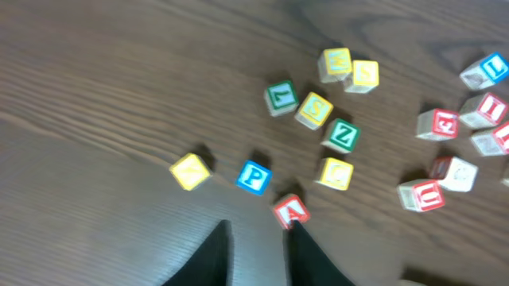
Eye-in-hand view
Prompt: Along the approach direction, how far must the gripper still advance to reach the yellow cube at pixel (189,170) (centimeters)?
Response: 17.1 cm

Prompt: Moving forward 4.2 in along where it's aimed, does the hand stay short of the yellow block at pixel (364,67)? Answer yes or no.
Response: Yes

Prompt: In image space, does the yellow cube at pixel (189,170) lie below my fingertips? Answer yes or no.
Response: No

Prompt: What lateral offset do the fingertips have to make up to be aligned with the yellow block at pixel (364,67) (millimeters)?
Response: 128 mm right

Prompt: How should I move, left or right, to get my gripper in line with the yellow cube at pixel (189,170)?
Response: Left

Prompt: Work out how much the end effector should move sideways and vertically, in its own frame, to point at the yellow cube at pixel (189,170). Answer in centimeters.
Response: 7.3 cm left; 7.9 cm down

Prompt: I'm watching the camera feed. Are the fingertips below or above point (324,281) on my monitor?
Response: Above

